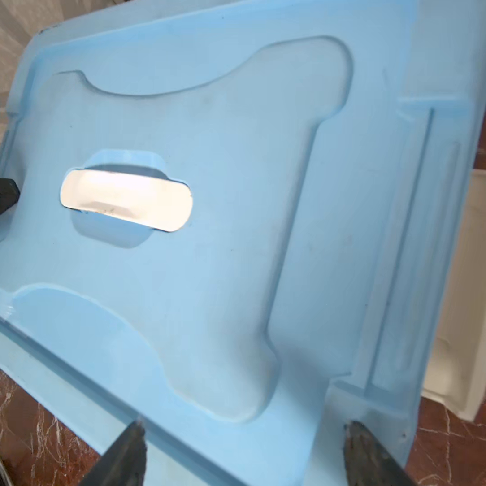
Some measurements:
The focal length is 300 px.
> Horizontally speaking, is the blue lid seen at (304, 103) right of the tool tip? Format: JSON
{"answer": true}
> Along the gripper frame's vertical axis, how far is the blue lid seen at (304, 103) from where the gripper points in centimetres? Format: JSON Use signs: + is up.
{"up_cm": 9}
